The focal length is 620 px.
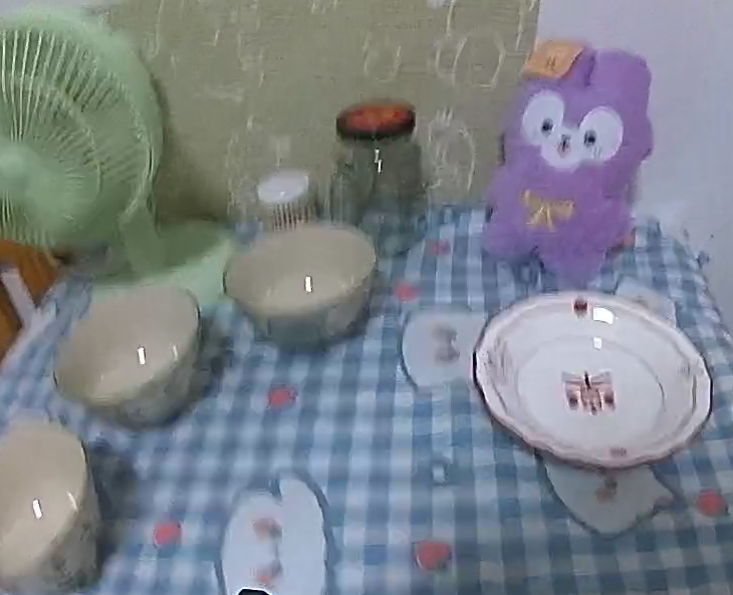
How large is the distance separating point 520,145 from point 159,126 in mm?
309

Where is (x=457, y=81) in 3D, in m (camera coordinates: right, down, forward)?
(0.079, -0.216, 0.582)

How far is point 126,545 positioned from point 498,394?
0.29 metres

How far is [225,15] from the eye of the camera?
1.836 ft

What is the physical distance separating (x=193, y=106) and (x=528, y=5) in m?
0.35

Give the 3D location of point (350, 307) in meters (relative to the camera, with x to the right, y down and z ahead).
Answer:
(-0.012, 0.007, 0.473)

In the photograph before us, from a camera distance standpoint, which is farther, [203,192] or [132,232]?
[203,192]

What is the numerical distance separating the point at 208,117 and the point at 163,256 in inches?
5.94

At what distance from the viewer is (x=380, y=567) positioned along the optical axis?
35.3cm

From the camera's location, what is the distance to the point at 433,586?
33.7 centimetres

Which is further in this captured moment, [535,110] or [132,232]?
[132,232]

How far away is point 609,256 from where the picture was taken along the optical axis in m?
0.58

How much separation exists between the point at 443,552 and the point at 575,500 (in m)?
0.10

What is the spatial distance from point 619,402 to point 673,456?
0.06m

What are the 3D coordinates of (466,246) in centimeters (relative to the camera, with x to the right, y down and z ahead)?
(9.8, -5.2, 61.3)

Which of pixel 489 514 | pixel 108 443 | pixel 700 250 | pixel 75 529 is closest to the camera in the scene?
pixel 75 529

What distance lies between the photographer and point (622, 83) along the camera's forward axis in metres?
0.50

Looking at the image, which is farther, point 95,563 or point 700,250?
point 700,250

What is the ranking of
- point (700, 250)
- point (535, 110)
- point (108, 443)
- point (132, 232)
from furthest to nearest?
1. point (700, 250)
2. point (132, 232)
3. point (535, 110)
4. point (108, 443)

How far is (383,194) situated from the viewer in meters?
0.56

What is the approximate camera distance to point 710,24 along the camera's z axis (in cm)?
49.7

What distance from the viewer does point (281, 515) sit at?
393 millimetres

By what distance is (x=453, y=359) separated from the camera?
0.49 m
